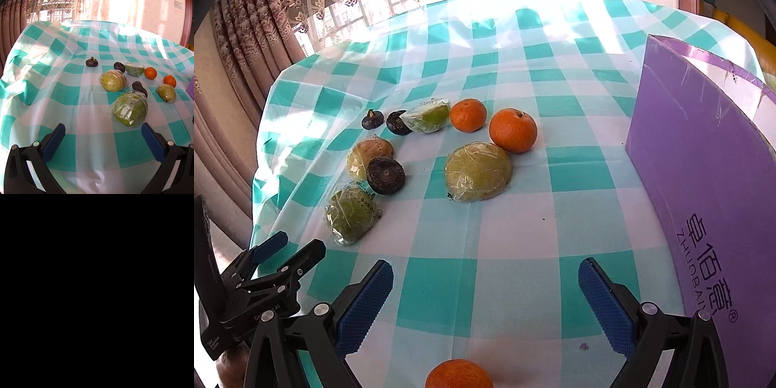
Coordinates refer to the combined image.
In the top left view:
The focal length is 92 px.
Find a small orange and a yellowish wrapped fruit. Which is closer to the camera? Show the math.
Small orange: pixel (150, 72), depth ≈ 23.7 cm
Yellowish wrapped fruit: pixel (113, 80), depth ≈ 18.5 cm
Depths: 18.5 < 23.7
Closer: yellowish wrapped fruit
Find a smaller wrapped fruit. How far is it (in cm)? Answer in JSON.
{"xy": [166, 93], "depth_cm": 18.4}
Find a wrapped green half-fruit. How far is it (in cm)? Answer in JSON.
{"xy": [134, 69], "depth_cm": 22.6}
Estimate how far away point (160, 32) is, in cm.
60.4
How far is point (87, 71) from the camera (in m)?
0.253
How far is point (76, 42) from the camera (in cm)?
36.2
